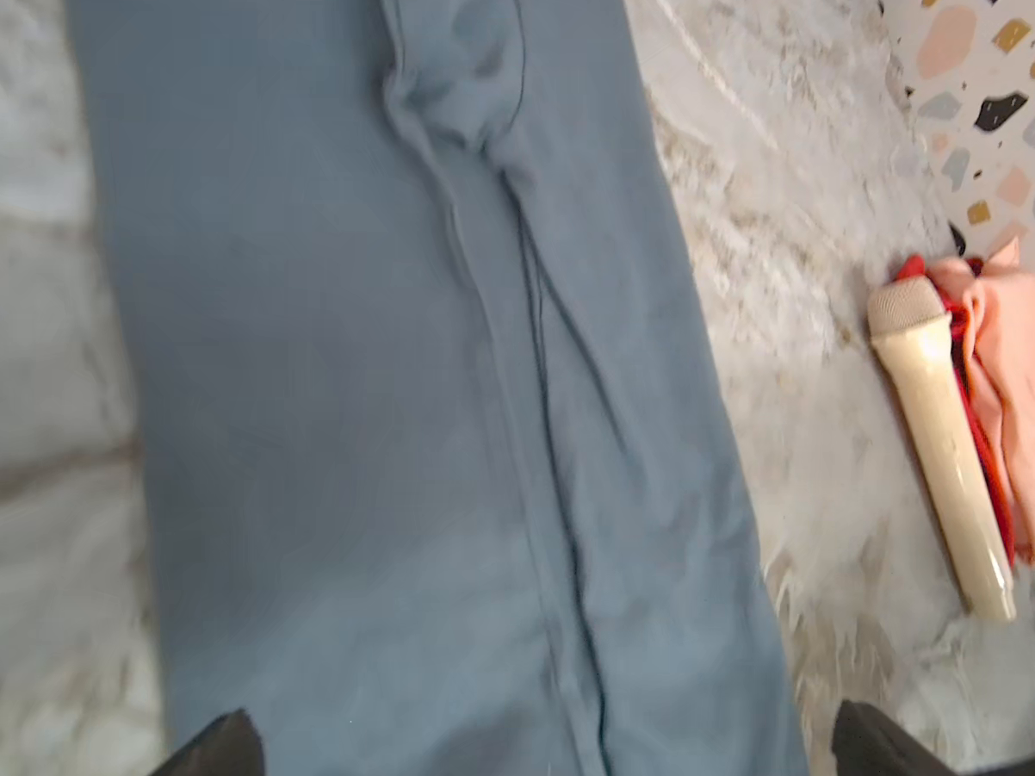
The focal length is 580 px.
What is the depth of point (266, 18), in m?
0.207
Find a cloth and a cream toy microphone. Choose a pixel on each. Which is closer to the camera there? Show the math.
Cloth: at (459, 571), depth ≈ 20.4 cm
Cream toy microphone: at (907, 309), depth ≈ 39.4 cm
Depths: 20.4 < 39.4
Closer: cloth
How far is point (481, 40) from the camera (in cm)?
26.5
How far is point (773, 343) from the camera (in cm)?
35.3
